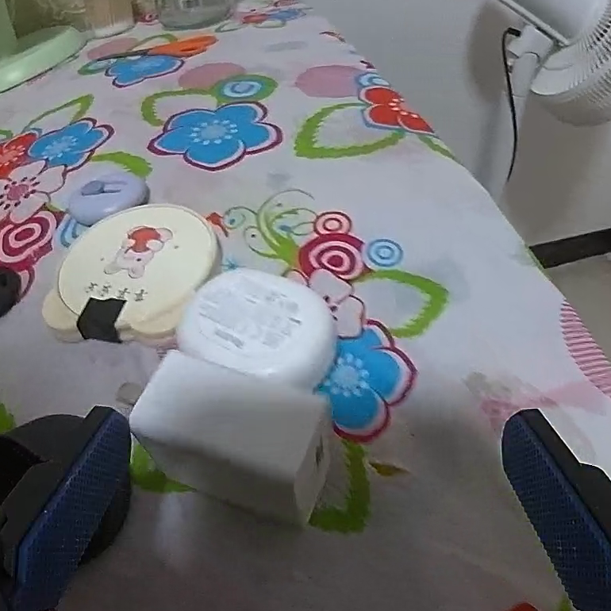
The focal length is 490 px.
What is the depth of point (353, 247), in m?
0.207
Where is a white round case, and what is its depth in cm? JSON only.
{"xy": [255, 323], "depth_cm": 15.6}
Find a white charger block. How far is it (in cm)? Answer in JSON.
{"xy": [240, 441], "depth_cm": 10.8}
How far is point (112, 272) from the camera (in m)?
0.193
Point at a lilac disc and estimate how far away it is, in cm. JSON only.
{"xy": [108, 199], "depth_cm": 22.8}
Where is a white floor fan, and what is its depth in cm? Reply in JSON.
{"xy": [597, 28], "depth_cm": 48.0}
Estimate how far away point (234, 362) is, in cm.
14.7
